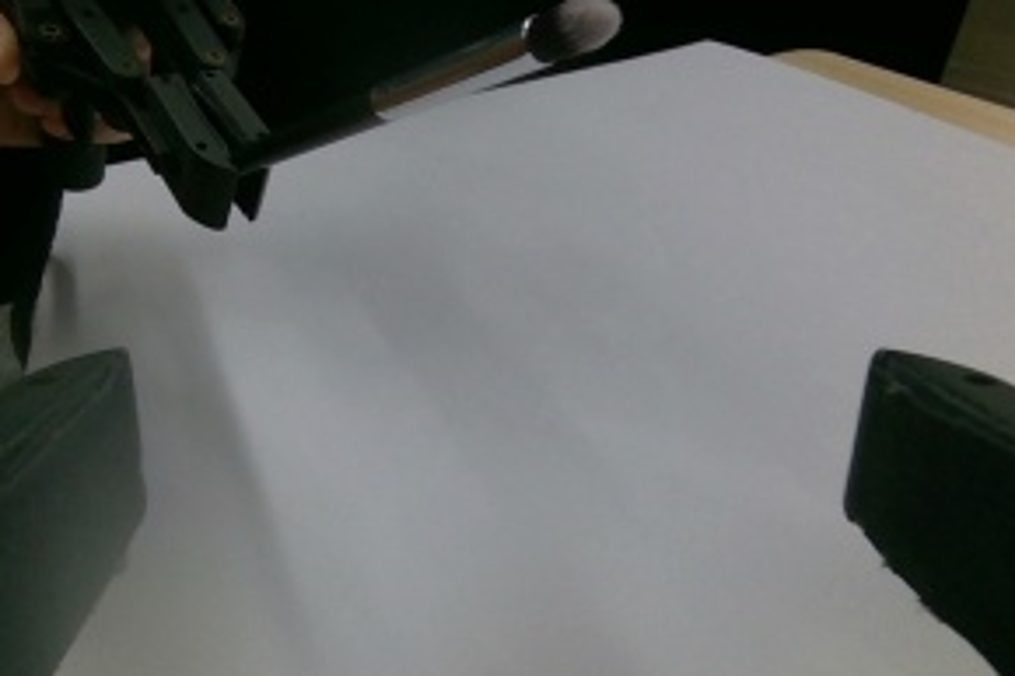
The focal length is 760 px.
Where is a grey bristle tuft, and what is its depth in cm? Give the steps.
Location: (572, 29)
Opposite edges: (530, 50), (614, 8)
Span in pixels = sqrt((614 - 530)**2 + (50 - 8)**2) = 94 px
Actual span ~ 1.3 cm
Depth = focal length * actual span / span in pixels = 760 * 1.3 / 94 = 10.5 cm
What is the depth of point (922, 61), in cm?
115.4
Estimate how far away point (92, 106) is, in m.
0.217
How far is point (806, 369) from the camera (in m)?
0.275
